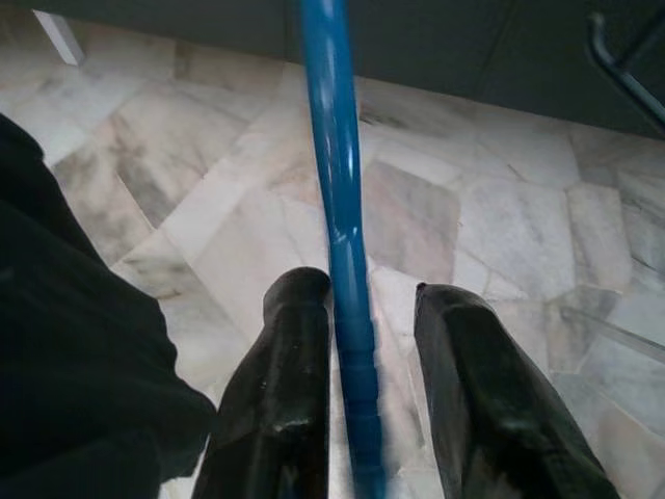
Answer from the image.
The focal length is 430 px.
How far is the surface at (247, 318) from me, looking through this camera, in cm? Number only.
83.7
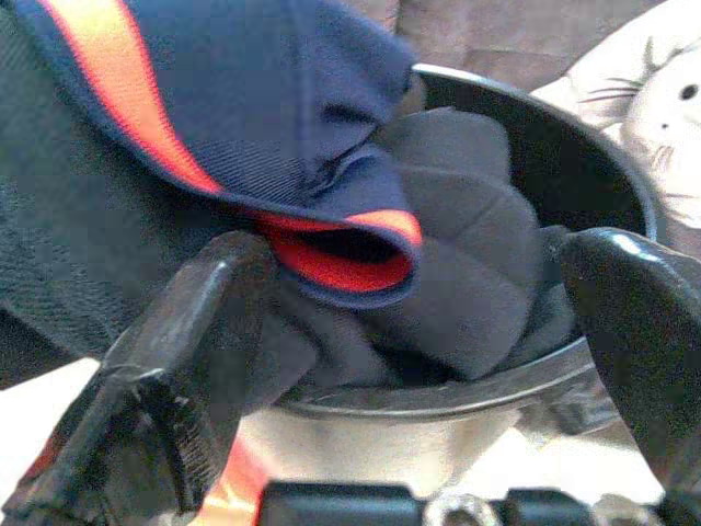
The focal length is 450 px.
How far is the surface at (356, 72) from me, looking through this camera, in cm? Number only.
14.8
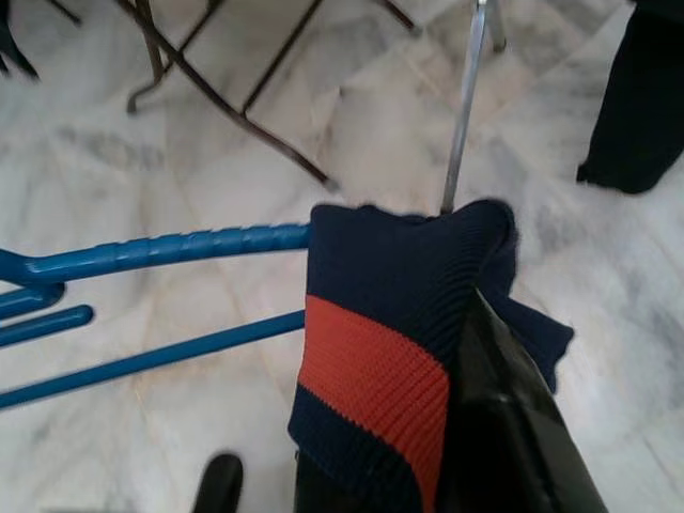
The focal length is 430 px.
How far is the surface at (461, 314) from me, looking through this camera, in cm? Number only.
6.3
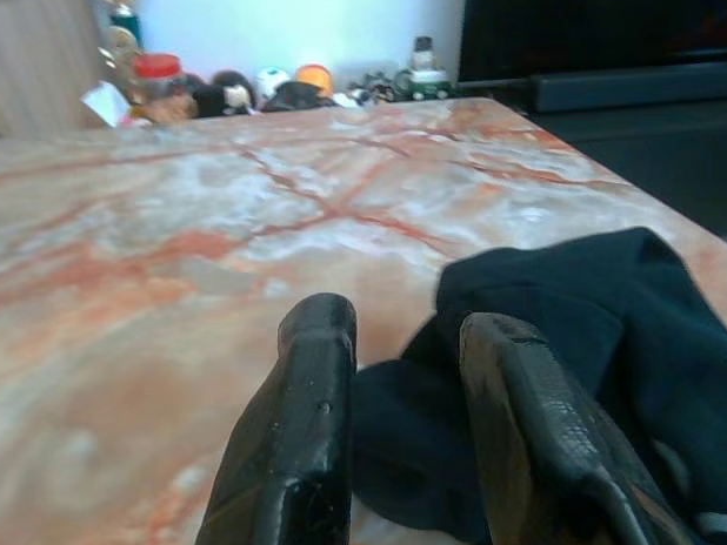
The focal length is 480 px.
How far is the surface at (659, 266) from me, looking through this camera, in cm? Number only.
16.6
